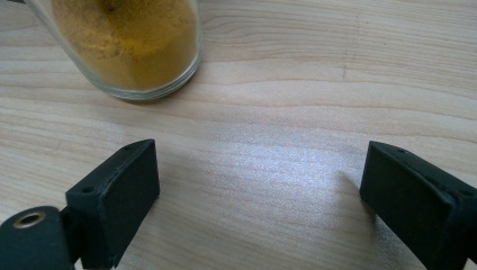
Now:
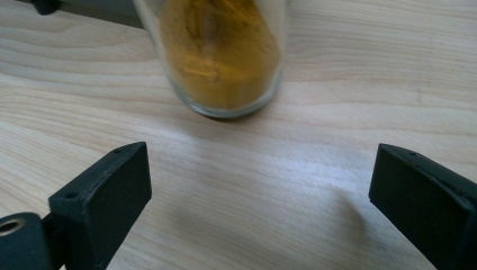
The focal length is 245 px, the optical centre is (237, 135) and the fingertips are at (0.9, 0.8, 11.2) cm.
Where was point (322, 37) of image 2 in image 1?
[251, 18]
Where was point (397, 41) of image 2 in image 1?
[325, 20]
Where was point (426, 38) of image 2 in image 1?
[353, 17]
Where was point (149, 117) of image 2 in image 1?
[60, 104]
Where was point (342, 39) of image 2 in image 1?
[271, 20]
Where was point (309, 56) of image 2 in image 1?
[238, 37]
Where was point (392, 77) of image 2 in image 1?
[319, 54]
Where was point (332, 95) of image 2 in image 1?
[259, 73]
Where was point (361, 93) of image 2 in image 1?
[289, 71]
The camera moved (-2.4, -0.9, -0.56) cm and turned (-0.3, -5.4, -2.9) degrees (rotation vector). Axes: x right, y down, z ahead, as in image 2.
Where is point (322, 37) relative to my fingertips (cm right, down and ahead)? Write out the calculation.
Match in image 1: (251, 18)
Lens distortion: small
Corrected for the turn = (251, 18) rotated by (0.3, 5.4, 2.9) degrees = (280, 17)
Shift in x = 280 - 322 = -42 px
Pixels from centre = 280 - 237 = 43 px
Depth = (focal length * move right - pixels from centre * move ahead) / shift = (245 * (-2.4) - 43 * (-0.56)) / (-42) = (-588 - (-24.08)) / (-42) = -563.92 / (-42) = 13.4 cm
Right of the camera = (x - centre x) * depth / focal length = (322 - 237) * 13.4 / 245 = 4.6 cm
Down from the camera = (y - centre y) * depth / focal length = (37 - 135) * 13.4 / 245 = -5.4 cm
From the fingertips = (right, down, depth) - fingertips = (4.6, -5.4, 13.4) - (0.9, 0.8, 11.2) = (3.7, -6.2, 2.2) cm
Is that point where the fingertips would close? no
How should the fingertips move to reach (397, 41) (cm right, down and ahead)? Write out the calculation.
Match in image 1: (325, 20)
Lens distortion: small
Corrected for the turn = (325, 20) rotated by (0.3, 5.4, 2.9) degrees = (358, 19)
Shift in x = 358 - 397 = -39 px
Pixels from centre = 358 - 237 = 121 px
Depth = (focal length * move right - pixels from centre * move ahead) / shift = (245 * (-2.4) - 121 * (-0.56)) / (-39) = (-588 - (-67.76)) / (-39) = -520.24 / (-39) = 13.3 cm
Right of the camera = (x - centre x) * depth / focal length = (397 - 237) * 13.3 / 245 = 8.7 cm
Down from the camera = (y - centre y) * depth / focal length = (41 - 135) * 13.3 / 245 = -5.1 cm
From the fingertips = (right, down, depth) - fingertips = (8.7, -5.1, 13.3) - (0.9, 0.8, 11.2) = (7.8, -5.9, 2.1) cm
Is that point where the fingertips would close? no
